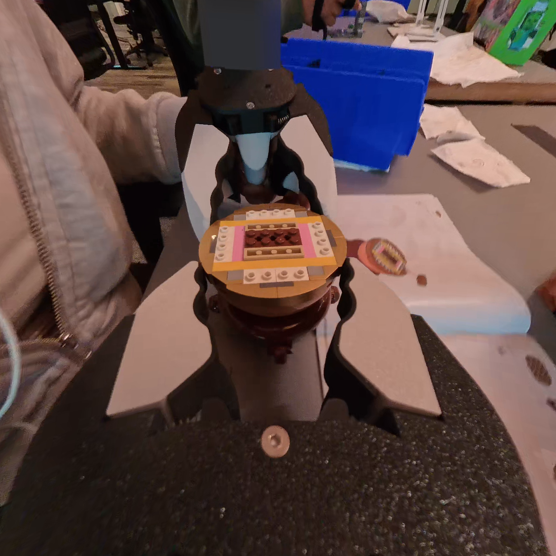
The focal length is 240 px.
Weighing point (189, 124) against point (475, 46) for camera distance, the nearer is point (189, 124).
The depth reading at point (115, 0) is two hundred seventy-three centimetres.
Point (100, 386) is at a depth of six centimetres.
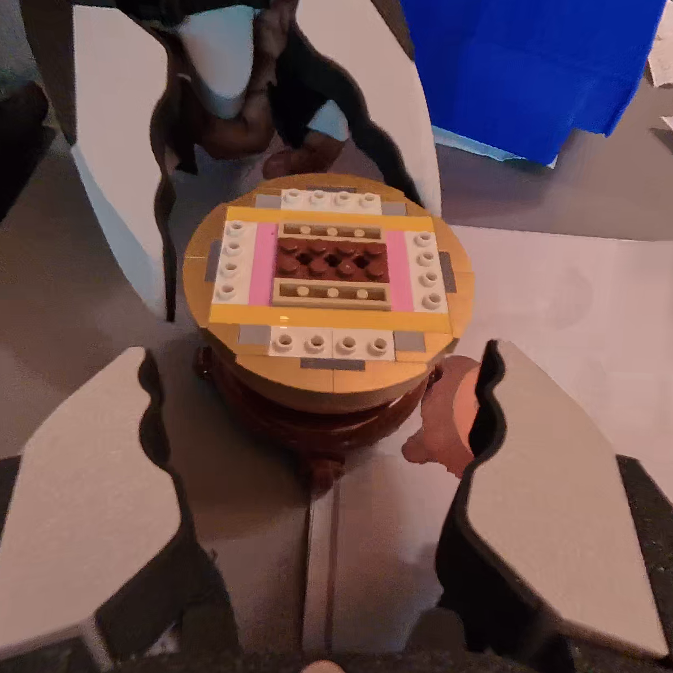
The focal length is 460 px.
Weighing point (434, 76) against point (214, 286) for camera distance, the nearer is point (214, 286).
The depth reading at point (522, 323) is twenty-one centimetres.
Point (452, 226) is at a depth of twenty-four centimetres.
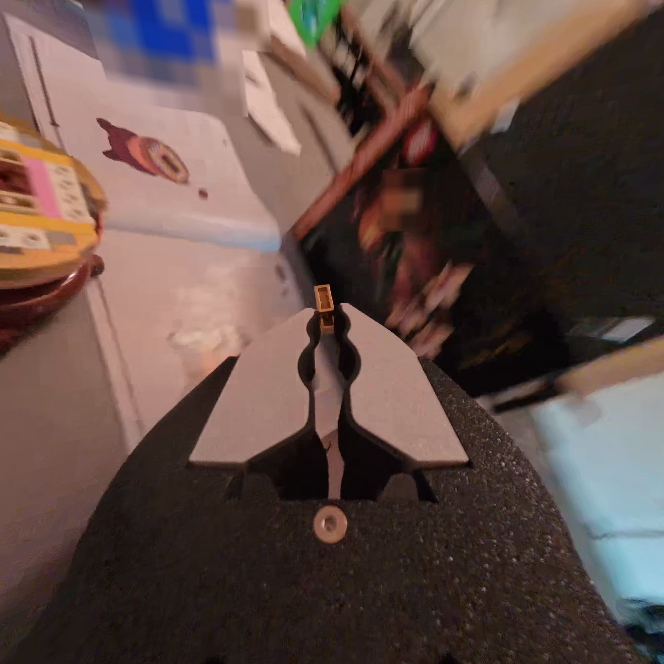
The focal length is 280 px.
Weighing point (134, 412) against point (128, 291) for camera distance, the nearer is point (134, 412).
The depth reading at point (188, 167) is twenty-eight centimetres.
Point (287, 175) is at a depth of forty-one centimetres.
